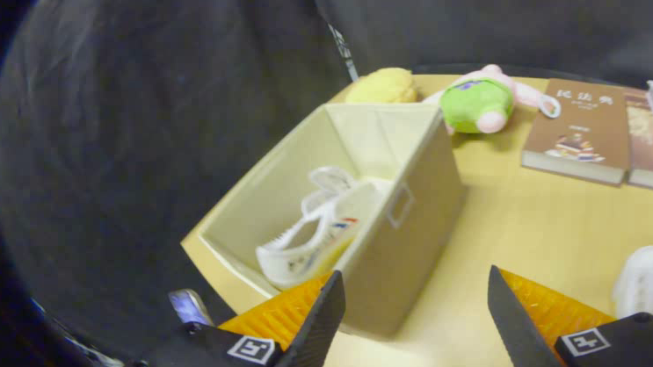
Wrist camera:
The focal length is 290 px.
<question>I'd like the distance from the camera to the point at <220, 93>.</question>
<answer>31.3in.</answer>
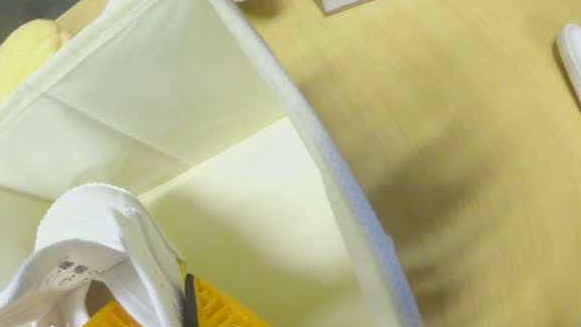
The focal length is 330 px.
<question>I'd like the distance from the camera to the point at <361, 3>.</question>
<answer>10.6in.</answer>
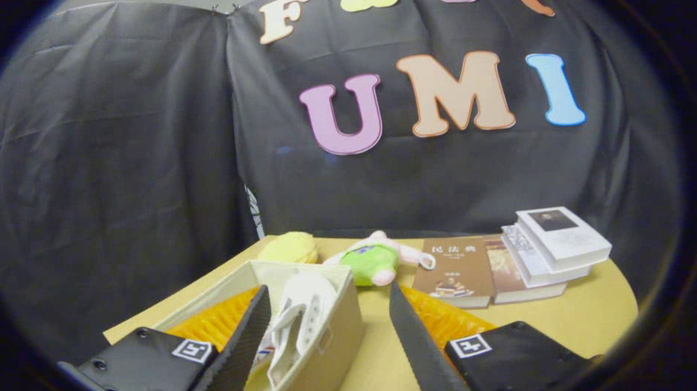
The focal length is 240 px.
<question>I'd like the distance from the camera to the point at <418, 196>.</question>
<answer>32.1in.</answer>
